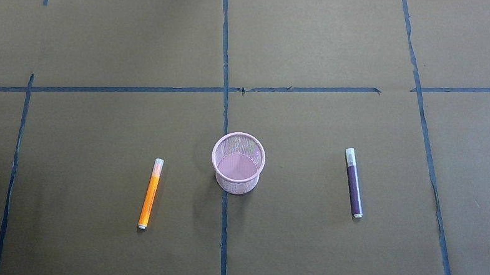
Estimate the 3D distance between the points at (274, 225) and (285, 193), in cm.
6.4
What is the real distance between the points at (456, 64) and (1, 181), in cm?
94.9
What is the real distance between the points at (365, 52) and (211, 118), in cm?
36.2
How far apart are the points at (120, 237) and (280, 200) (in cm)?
30.2
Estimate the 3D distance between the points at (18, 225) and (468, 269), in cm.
81.5
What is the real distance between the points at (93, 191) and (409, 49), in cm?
71.5
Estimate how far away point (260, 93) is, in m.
0.901
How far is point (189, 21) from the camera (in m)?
0.953
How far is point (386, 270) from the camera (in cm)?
77.7
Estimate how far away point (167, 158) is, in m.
0.850
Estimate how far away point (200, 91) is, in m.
0.896
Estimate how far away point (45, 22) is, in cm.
95.3
